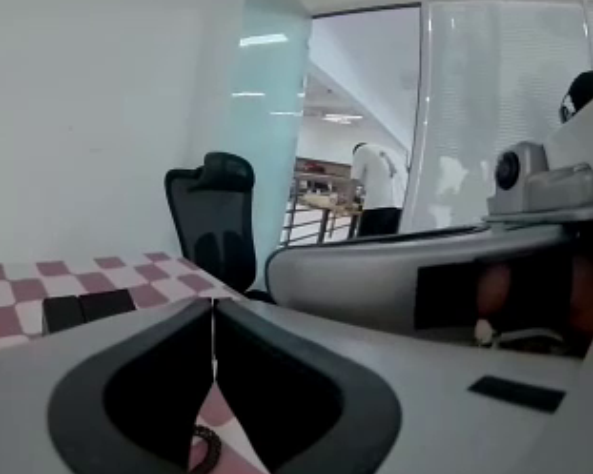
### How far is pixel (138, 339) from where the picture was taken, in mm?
roughly 73 mm

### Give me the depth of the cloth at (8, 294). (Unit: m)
roughly 0.360 m

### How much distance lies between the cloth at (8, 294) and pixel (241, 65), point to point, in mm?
roughly 1661 mm

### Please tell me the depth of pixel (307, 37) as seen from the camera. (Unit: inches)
roughly 79.6 in

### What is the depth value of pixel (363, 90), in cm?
roughly 254.2 cm

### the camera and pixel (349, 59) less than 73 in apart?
no

